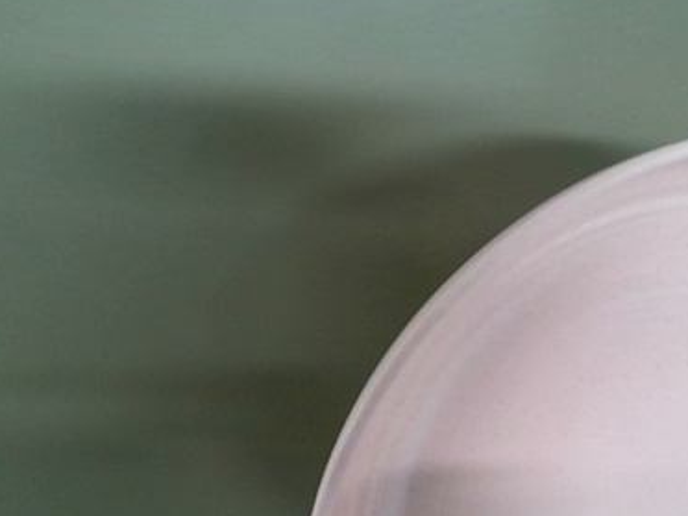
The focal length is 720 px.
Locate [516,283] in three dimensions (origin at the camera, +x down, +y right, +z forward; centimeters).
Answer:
(0.5, 3.5, 14.5)

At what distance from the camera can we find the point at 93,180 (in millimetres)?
257

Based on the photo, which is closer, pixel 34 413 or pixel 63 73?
pixel 63 73

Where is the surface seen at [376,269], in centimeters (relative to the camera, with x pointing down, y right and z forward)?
(0.5, 1.2, 27.4)

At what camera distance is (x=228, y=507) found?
0.982ft

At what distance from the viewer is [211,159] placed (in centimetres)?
25.8

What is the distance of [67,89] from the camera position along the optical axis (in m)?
0.248

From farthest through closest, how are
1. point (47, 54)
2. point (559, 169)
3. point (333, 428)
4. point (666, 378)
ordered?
point (333, 428), point (559, 169), point (47, 54), point (666, 378)

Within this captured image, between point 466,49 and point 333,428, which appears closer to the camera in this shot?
point 466,49

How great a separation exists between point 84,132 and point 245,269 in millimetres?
73

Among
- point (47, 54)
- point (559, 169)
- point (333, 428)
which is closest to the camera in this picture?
point (47, 54)

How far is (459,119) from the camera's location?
26.0 cm

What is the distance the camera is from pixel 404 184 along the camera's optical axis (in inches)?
10.43

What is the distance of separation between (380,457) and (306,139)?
13.8 centimetres

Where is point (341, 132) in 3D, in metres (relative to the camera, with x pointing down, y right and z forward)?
(-0.044, -0.001, 0.258)

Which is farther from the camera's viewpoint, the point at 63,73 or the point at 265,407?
the point at 265,407

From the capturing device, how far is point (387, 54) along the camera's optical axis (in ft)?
0.826

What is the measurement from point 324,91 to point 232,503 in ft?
0.568

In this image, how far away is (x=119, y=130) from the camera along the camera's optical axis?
0.253 metres

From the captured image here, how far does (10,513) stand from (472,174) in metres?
0.235

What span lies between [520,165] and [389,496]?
0.152 metres

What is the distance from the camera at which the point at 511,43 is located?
0.253m

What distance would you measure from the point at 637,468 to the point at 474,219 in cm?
12.6
